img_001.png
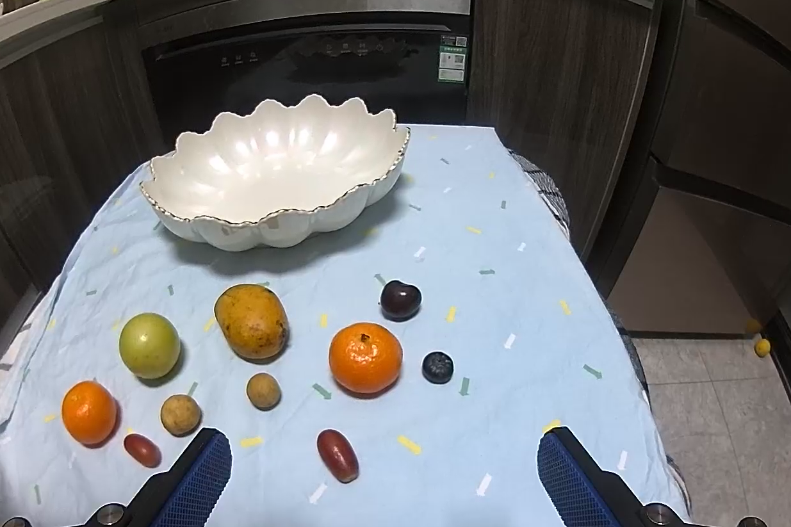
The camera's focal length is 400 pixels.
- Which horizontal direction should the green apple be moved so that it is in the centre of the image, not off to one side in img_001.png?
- Right.
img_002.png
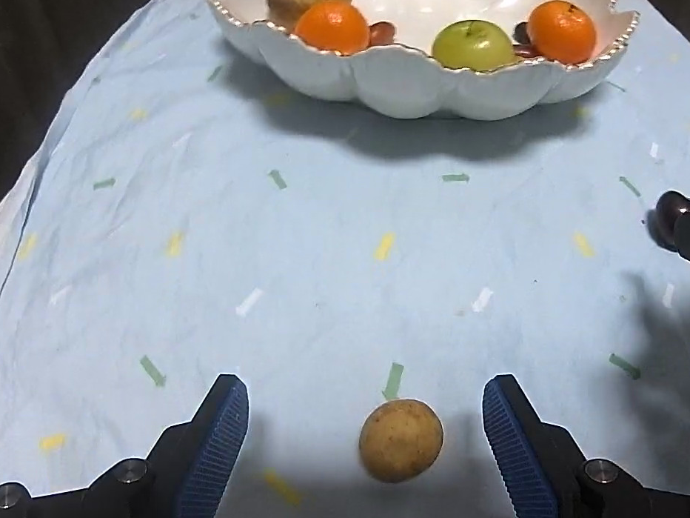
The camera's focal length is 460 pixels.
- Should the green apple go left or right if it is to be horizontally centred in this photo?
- Left.
